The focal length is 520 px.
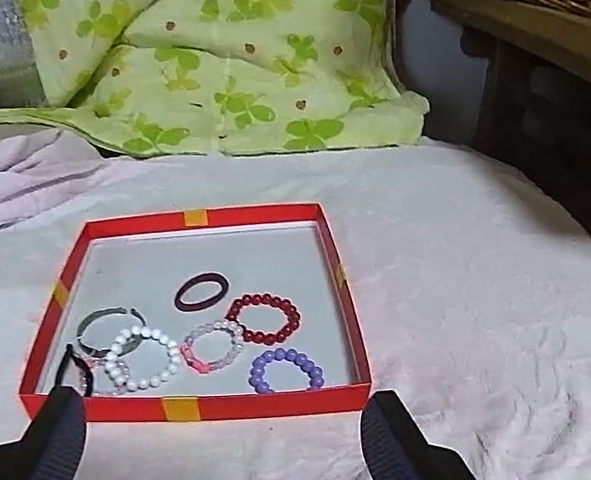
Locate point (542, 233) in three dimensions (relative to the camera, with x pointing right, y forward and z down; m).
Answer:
(0.308, 0.600, -0.010)

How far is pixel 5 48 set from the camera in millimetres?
995

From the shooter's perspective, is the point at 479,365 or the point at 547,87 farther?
the point at 547,87

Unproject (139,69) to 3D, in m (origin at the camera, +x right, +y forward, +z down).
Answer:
(-0.292, 0.934, -0.332)

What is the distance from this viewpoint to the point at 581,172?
36.72 inches

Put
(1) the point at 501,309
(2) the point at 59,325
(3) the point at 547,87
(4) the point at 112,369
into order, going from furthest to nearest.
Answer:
(3) the point at 547,87, (1) the point at 501,309, (2) the point at 59,325, (4) the point at 112,369

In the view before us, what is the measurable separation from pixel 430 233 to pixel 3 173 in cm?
57.5

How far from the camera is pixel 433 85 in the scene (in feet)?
3.79

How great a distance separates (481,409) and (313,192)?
1.239 ft

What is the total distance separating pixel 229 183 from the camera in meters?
0.71

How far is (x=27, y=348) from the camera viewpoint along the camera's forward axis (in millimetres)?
429

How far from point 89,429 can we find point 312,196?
0.41 metres

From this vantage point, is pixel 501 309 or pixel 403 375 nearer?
pixel 403 375

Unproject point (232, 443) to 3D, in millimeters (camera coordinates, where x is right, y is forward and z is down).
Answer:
(-42, 349, 144)

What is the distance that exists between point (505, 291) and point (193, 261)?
0.32 meters

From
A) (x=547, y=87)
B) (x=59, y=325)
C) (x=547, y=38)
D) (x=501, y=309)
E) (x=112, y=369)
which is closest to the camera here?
(x=112, y=369)

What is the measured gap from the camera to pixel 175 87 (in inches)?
35.90

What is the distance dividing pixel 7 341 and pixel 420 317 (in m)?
0.39

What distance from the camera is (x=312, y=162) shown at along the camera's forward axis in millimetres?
767

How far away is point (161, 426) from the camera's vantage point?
0.36 m

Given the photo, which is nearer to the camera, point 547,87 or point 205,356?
point 205,356

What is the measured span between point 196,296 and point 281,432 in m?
0.17

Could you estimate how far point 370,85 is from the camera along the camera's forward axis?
0.97 metres
